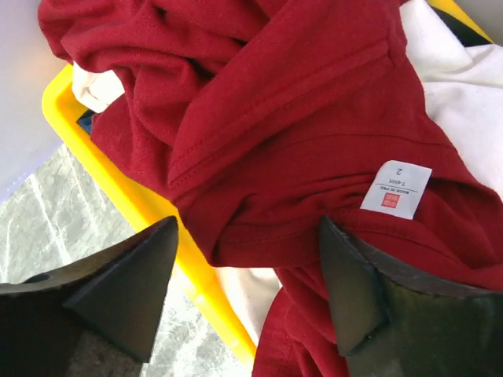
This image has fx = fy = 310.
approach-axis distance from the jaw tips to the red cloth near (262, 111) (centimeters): 1.6
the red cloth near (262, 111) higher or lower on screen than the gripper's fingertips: higher
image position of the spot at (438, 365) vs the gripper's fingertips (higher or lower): lower
